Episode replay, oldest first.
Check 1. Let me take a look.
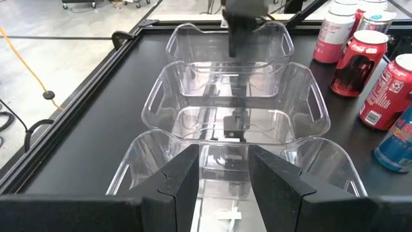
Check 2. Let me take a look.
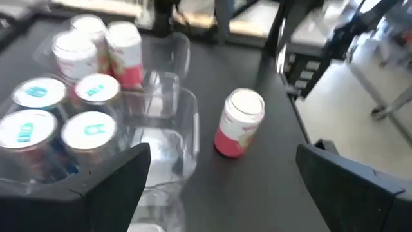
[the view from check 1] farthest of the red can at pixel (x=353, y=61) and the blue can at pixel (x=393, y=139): the red can
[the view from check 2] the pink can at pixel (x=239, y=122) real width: 0.061 m
